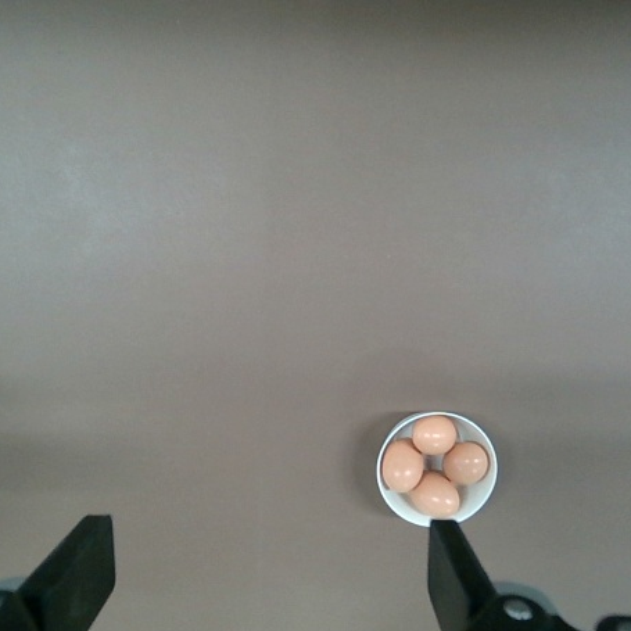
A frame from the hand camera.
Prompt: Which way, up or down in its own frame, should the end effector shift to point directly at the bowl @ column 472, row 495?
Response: Down.

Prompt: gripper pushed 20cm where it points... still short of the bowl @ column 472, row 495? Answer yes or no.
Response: Yes.

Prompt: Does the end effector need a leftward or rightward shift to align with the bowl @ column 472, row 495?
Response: Right.

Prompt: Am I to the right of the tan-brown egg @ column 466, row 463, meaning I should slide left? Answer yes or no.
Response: No.

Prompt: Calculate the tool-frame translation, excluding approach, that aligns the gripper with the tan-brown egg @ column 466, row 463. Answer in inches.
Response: Right 6.6in / down 4.2in.

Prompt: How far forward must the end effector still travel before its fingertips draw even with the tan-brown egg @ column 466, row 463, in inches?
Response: About 13.8in.

